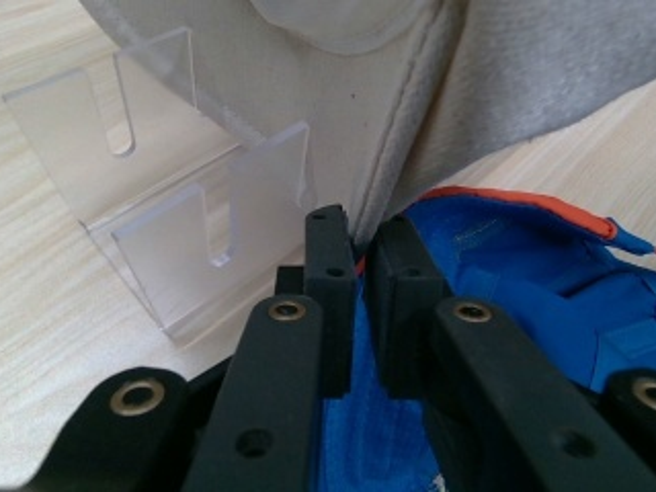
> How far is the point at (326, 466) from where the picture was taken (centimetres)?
roughly 12.6 centimetres
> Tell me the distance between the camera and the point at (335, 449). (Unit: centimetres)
roughly 12.7 centimetres
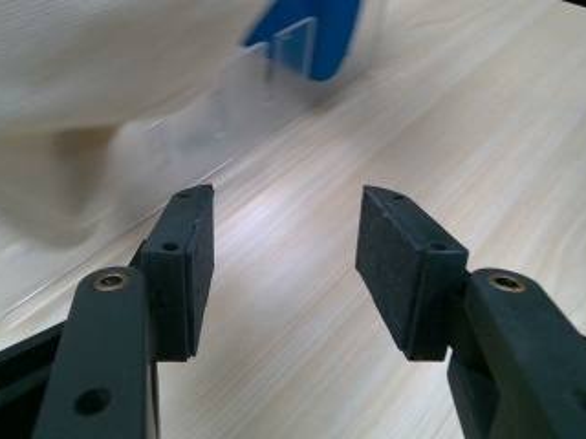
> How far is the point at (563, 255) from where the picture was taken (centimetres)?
roughly 22.1 centimetres
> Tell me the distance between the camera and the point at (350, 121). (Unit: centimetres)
roughly 28.0 centimetres
